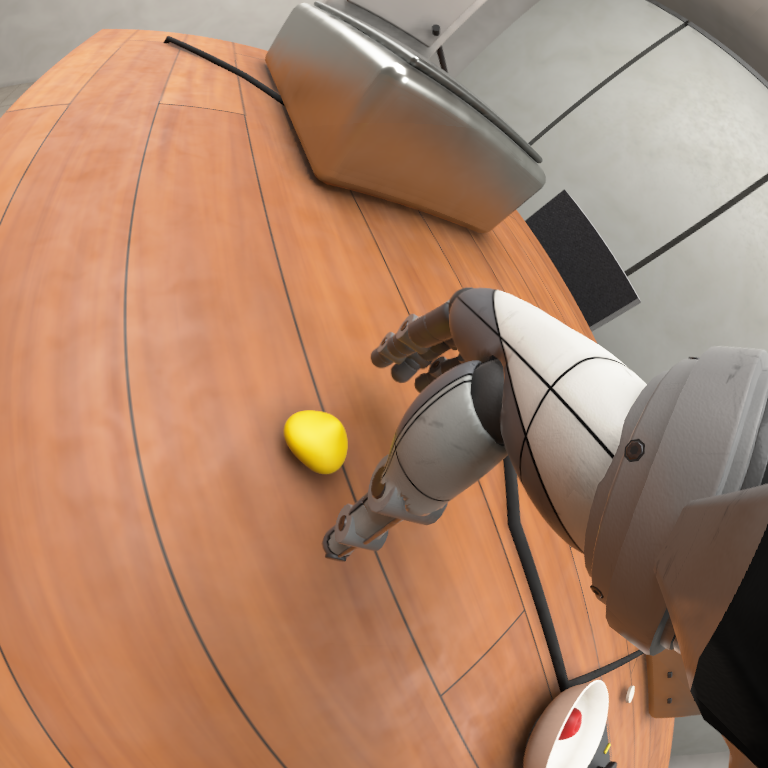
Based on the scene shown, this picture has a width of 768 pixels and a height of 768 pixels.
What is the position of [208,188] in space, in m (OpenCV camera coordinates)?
(-0.169, -0.188, 0.250)

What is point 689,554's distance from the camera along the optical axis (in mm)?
17

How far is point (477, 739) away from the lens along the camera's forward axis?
0.165 metres

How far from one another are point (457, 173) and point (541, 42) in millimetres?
2300

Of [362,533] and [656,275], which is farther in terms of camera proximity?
[656,275]

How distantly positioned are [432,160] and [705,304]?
61.87 inches

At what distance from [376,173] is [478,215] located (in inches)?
8.87

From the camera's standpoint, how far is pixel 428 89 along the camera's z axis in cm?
24.9

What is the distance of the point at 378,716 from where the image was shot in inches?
5.79

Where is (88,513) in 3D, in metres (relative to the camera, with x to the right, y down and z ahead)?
(-0.157, 0.069, 0.117)

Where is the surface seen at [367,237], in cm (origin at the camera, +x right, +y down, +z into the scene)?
(-1.9, -16.7, 35.4)

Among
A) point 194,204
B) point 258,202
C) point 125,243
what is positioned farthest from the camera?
point 258,202

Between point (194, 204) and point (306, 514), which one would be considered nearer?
point (306, 514)

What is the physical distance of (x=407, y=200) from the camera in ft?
1.365

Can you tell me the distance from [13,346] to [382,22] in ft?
2.727

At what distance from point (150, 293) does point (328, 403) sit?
15.4cm

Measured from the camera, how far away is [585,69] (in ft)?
3.471

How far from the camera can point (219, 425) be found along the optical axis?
185mm

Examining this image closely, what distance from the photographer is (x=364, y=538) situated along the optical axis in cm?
12.9

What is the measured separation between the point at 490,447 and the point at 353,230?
0.328 metres

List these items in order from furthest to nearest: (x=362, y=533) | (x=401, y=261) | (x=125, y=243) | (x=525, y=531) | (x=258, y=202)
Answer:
1. (x=401, y=261)
2. (x=525, y=531)
3. (x=258, y=202)
4. (x=125, y=243)
5. (x=362, y=533)

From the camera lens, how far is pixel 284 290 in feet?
0.840

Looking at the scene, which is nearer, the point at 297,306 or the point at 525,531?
the point at 297,306
